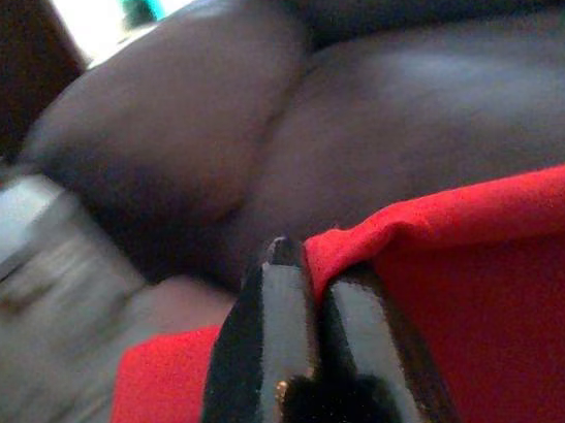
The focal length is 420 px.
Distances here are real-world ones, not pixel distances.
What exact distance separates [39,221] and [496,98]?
745 millimetres

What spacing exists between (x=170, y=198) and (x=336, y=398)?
414 millimetres

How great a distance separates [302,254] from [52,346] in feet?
3.40

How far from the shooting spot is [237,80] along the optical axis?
53.1 centimetres

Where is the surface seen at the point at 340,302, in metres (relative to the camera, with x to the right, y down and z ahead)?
(0.009, 0.014, 0.066)

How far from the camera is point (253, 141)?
49.7 cm

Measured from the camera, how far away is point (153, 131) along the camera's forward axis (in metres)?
0.44

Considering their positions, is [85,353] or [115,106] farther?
[85,353]

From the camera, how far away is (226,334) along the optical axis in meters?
0.07

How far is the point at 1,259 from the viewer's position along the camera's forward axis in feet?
2.01

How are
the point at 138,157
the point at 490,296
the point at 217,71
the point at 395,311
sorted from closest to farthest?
the point at 395,311 < the point at 490,296 < the point at 138,157 < the point at 217,71

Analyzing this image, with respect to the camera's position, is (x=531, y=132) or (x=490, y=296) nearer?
(x=490, y=296)

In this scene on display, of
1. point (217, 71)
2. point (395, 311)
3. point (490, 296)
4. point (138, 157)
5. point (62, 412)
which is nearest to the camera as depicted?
point (395, 311)

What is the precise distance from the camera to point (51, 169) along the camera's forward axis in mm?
466

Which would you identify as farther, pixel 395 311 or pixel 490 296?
pixel 490 296

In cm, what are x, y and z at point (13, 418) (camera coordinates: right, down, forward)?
(-54.2, 41.8, 81.9)

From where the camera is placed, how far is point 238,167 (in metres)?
0.47

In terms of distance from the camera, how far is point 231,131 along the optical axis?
1.569 feet

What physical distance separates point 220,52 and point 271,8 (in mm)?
288

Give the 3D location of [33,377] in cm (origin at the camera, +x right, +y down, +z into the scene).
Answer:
(-45.3, 30.1, 74.1)

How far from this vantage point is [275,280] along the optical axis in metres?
0.07

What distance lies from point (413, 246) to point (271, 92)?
52.1 centimetres

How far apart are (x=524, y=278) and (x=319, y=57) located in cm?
79.4
